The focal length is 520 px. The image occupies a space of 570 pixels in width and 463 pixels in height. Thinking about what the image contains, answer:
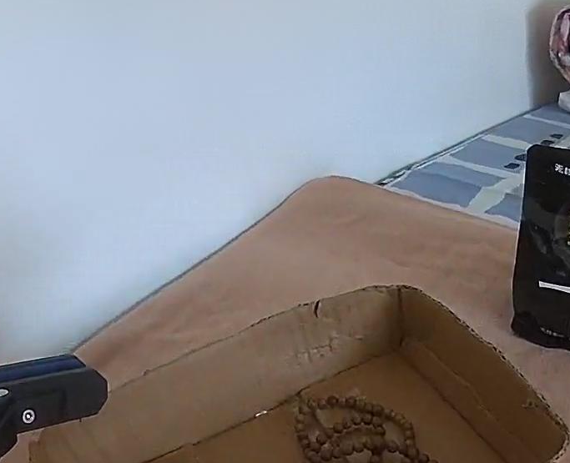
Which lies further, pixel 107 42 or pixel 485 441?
pixel 107 42

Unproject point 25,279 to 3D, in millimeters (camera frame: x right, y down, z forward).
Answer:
(-228, 27, 411)

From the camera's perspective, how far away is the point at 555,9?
98.5 centimetres

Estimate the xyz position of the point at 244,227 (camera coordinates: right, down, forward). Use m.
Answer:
(-0.044, -0.006, 0.575)

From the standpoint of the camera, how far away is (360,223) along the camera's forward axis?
21.25 inches

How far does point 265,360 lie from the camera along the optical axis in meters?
0.321

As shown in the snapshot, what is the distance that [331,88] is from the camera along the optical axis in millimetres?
616

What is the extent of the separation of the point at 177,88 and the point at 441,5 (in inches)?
17.97

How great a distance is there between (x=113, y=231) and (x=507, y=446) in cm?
37.9

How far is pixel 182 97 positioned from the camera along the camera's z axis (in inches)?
19.08

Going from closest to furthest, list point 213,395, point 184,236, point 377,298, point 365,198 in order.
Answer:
point 213,395 → point 377,298 → point 184,236 → point 365,198

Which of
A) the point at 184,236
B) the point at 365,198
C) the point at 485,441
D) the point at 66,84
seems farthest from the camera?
the point at 365,198

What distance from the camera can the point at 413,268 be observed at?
45.7cm

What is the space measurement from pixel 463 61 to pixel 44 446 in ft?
2.599

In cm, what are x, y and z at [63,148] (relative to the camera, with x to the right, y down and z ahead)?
(-19.1, -8.2, 41.4)

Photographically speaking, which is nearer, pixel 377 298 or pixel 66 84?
pixel 377 298

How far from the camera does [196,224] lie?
53.0 centimetres

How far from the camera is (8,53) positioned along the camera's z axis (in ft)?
1.175

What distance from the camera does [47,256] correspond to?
1.392 feet

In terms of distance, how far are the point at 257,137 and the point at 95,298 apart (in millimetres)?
237

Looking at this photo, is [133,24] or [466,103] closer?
[133,24]

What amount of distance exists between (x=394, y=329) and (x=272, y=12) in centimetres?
37.2

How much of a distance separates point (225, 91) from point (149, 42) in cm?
10.2
